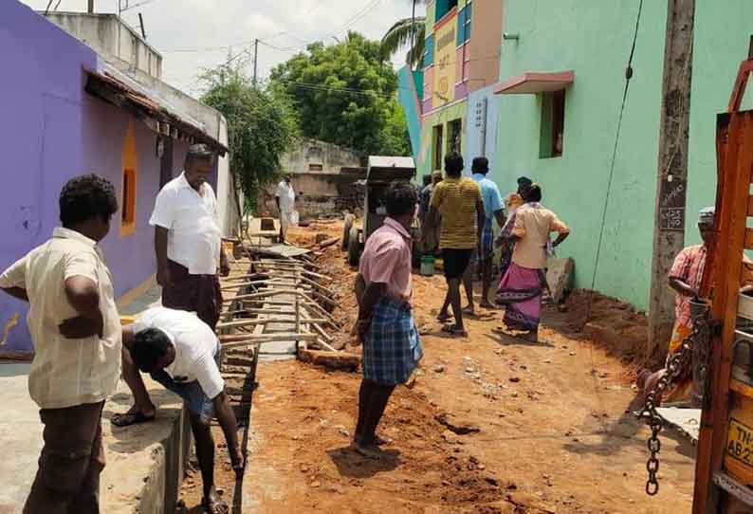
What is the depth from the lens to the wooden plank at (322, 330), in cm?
822.3
